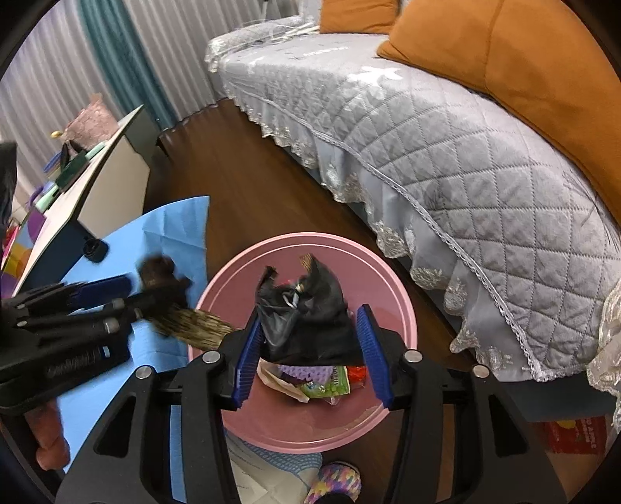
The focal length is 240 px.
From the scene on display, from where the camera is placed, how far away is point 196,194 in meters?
0.90

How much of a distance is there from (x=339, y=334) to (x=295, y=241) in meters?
0.20

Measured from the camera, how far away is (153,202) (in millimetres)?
961

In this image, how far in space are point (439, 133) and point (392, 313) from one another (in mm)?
198

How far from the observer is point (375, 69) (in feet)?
0.83

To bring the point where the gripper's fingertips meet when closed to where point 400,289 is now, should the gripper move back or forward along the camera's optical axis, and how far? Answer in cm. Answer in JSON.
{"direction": "forward", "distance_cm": 10.0}

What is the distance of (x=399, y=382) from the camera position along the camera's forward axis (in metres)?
0.07

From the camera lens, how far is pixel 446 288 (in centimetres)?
31.8

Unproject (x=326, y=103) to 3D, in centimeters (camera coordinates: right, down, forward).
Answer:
(2.7, -26.0, 35.0)

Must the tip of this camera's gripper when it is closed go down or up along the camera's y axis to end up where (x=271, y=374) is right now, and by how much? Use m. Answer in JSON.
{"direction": "down", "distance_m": 0.151}

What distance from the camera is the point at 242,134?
44.30 inches

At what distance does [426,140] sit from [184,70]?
2143 mm

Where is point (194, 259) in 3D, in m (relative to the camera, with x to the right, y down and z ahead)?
(-0.211, 0.008, 0.396)

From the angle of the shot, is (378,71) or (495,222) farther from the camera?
(378,71)

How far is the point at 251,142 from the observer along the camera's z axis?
1.04 meters

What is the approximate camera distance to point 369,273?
10.82 inches

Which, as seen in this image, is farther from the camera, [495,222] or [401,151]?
[401,151]

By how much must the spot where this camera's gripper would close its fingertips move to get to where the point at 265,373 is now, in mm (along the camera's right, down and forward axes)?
(-71, 148, 203)

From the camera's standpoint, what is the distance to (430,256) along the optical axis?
309 millimetres

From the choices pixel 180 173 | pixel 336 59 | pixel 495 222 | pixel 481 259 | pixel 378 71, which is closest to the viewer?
pixel 495 222

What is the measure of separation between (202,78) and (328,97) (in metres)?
1.92

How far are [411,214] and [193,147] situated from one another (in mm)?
1368

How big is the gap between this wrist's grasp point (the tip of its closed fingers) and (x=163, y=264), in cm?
13.9

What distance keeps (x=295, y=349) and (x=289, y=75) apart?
1.724 ft

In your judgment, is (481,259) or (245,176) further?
(245,176)

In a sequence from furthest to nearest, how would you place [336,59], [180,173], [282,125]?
[180,173] > [282,125] > [336,59]

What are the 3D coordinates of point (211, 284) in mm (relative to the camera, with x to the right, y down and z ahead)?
(-122, 37, 275)
